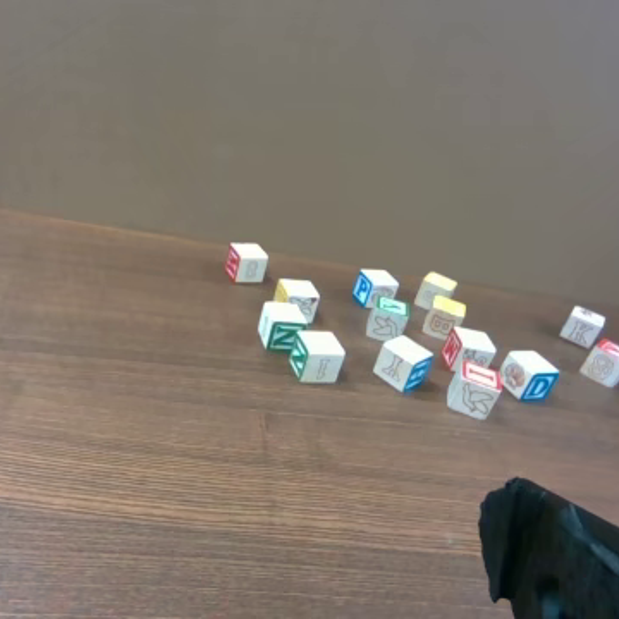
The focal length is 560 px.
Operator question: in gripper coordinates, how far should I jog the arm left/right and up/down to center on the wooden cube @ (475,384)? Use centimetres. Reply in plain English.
Aligning the claw with the wooden cube @ (475,384) in the gripper's own frame takes 18.6 cm to the right and 16.4 cm down.
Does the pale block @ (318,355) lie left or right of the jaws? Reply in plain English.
For alignment with the pale block @ (318,355), the direction of travel is right.
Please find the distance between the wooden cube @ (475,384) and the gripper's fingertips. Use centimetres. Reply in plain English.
The Euclidean distance from the gripper fingertips to the wooden cube @ (475,384) is 37.7 cm.
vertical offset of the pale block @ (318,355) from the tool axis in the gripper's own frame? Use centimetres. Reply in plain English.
The up/down move of the end effector in its own frame that lines it up with the pale block @ (318,355) is 14.1 cm down.
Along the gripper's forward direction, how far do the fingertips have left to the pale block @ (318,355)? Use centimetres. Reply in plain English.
The forward offset of the pale block @ (318,355) from the gripper's fingertips along the approach axis is 28.9 cm.
